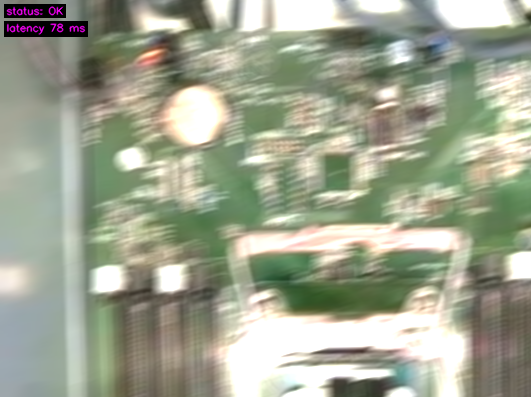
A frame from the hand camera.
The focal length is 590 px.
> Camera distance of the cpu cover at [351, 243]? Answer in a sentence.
That's 20.8 centimeters.
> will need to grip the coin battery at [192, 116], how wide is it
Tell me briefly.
roughly 2.3 centimeters
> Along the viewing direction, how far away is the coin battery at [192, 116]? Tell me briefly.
Maybe 20.2 centimeters.
